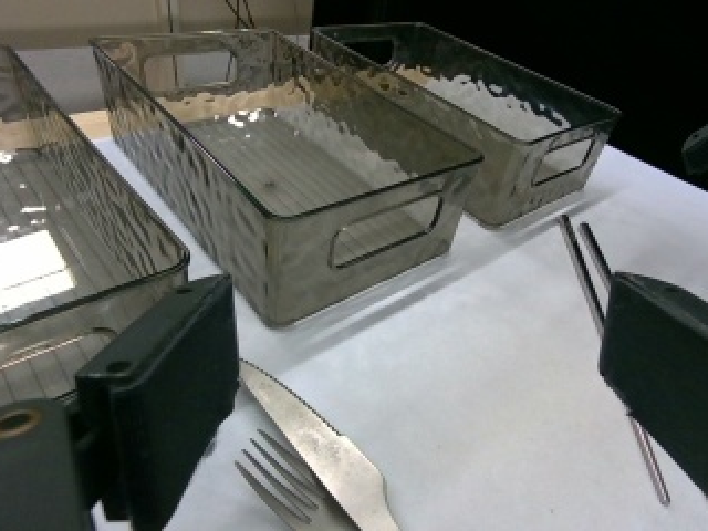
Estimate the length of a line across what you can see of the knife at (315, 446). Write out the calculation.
True size ≈ 1.8 cm
Endpoints: (303, 457), (337, 429)
Size in pixels = √((337 - 303)² + (457 - 429)²) = 44 px
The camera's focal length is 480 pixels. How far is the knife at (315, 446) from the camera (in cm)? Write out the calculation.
Depth = focal length × true size / size in pixels = 480 × 1.8 / 44 = 19.6 cm
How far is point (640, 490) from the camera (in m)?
0.23
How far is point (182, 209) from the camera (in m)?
0.31
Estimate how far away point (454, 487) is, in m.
0.21
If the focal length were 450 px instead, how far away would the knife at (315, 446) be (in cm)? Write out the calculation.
Depth = focal length × true size / size in pixels = 450 × 1.8 / 44 = 18.4 cm
